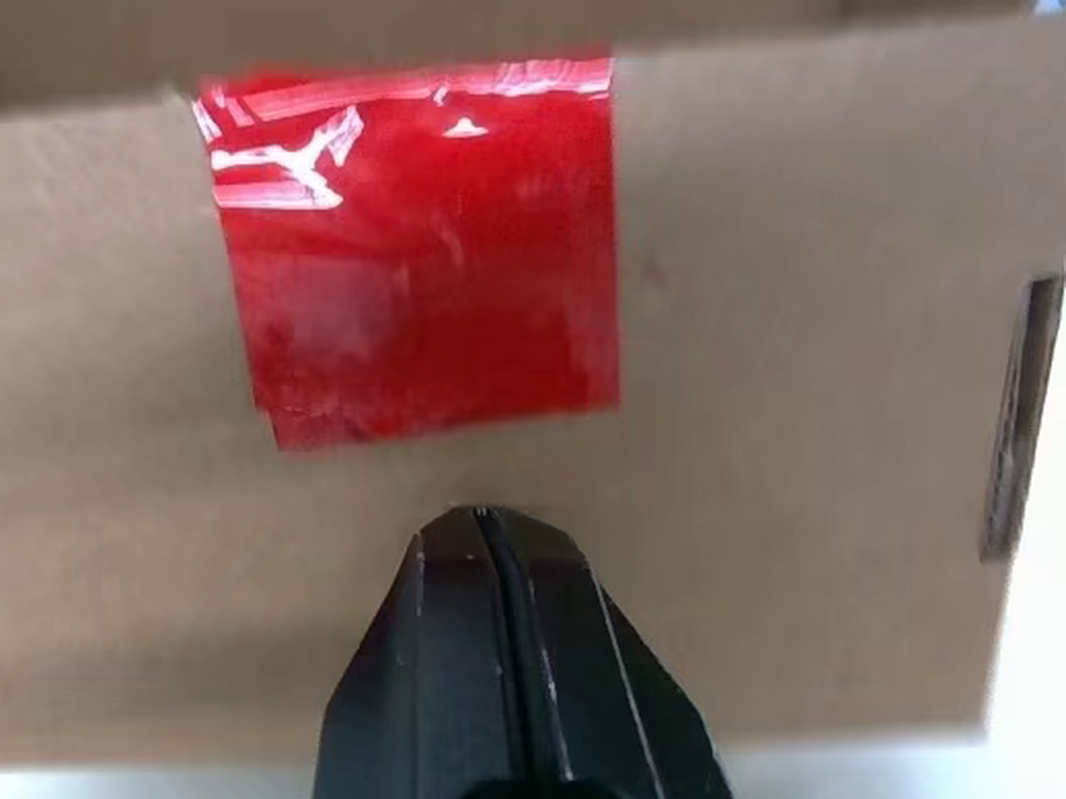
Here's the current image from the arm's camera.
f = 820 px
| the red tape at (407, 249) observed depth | 8.5 centimeters |
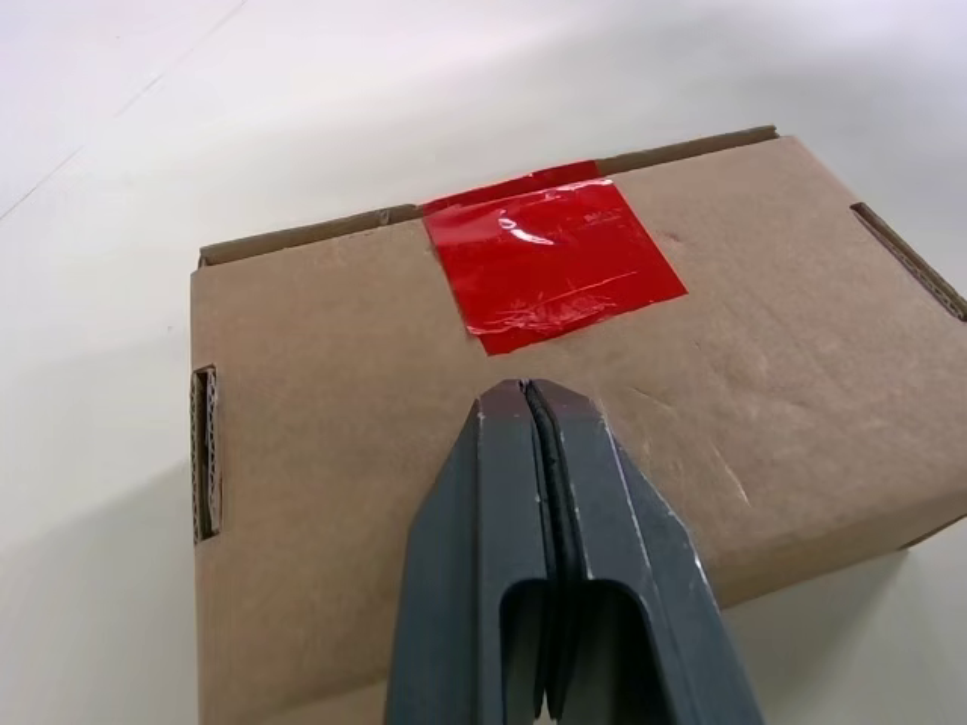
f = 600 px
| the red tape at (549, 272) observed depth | 12.2 centimeters |
